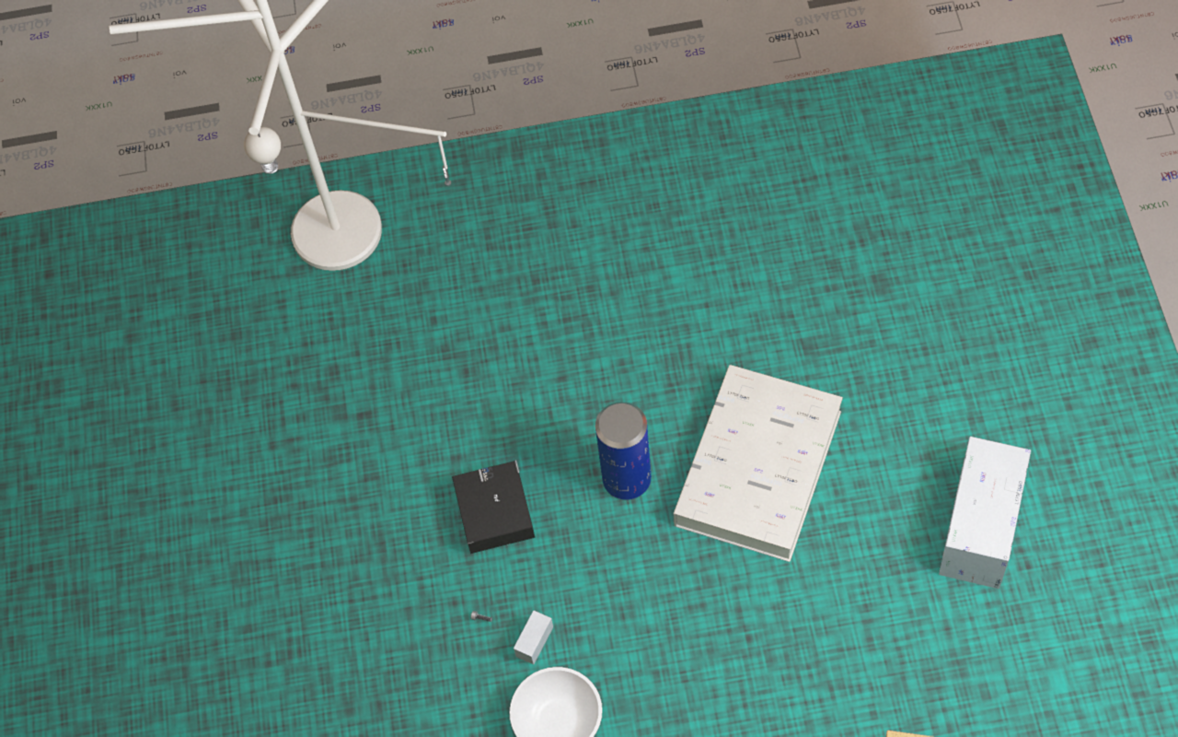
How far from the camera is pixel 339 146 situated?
3106 millimetres

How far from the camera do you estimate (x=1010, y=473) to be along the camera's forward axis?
1.972 meters

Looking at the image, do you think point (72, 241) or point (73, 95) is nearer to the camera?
point (72, 241)

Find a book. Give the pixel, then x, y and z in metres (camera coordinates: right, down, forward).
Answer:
(758, 462), at (0.180, 0.100, 2.044)

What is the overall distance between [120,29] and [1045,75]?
1.089 metres

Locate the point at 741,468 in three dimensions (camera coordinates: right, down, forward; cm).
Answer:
(16.1, 10.6, 204.2)

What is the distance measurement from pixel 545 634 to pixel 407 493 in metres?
0.231

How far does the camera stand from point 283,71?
197.7 centimetres

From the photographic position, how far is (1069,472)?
80.80 inches

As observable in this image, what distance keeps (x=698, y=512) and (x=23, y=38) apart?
1.779 m

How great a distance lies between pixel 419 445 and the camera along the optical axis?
83.33 inches

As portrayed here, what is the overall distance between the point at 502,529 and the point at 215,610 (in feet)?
1.034

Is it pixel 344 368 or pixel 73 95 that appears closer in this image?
pixel 344 368

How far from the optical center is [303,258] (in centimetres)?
223.3

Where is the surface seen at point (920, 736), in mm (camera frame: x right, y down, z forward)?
(326, 361, 1894)

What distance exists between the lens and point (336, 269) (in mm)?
2227

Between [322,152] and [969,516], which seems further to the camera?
[322,152]

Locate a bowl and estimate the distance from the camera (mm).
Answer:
(556, 705), 1961 mm

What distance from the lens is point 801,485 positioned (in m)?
2.028
